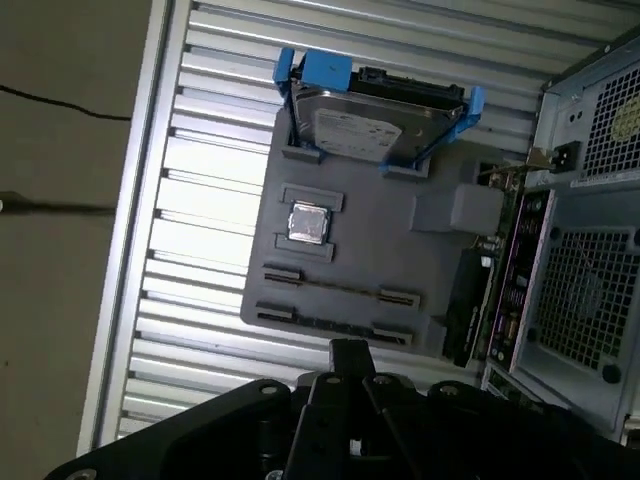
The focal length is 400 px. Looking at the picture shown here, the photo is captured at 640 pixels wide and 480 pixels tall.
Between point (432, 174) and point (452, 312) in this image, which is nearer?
point (452, 312)

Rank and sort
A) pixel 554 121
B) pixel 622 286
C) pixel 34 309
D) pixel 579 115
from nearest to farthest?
pixel 622 286 < pixel 579 115 < pixel 554 121 < pixel 34 309

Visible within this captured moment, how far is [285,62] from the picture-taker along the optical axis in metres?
0.21

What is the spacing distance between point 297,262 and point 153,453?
11.38 inches

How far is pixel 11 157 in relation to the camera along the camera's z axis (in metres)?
1.14

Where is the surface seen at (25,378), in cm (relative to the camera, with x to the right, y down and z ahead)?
(-89.4, 40.5, 118.3)

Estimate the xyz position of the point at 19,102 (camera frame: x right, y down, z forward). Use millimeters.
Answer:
(-876, -414, 1136)

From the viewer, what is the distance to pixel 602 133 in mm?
299

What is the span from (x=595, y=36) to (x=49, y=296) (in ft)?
4.53

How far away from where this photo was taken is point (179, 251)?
0.38 m

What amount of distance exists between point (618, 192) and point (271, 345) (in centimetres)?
30.3

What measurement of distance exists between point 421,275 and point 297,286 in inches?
4.60

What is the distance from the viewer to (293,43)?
0.37 m

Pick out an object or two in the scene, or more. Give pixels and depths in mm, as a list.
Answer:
- ram (335,324): 373 mm
- grey tray (400,251): 371 mm
- blue-framed hard drive (375,124): 255 mm
- processor chip (307,223): 358 mm

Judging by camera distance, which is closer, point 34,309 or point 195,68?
point 195,68

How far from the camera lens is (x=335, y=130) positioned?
0.940ft

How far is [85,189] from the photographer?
3.747 ft

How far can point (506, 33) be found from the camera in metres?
0.37
